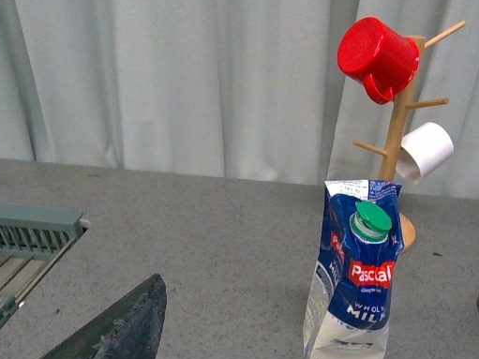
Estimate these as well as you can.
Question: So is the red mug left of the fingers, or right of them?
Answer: right

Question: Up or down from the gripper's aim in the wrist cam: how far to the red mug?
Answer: 2.3 centimeters up

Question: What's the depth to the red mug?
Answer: 39.7 centimeters

